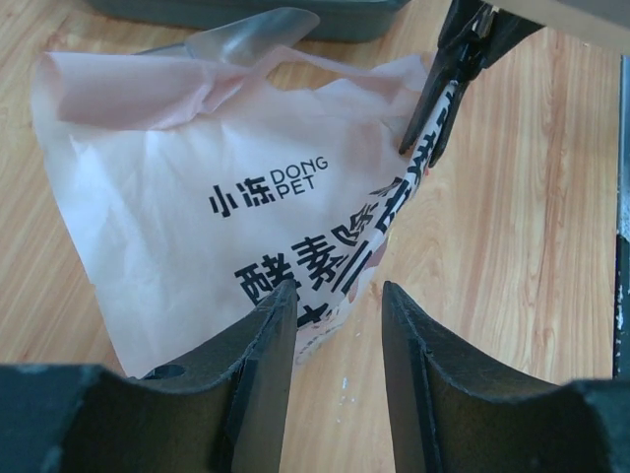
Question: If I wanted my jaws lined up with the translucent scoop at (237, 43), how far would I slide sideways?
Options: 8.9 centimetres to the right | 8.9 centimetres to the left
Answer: 8.9 centimetres to the left

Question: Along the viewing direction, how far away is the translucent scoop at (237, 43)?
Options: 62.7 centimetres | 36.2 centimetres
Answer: 36.2 centimetres

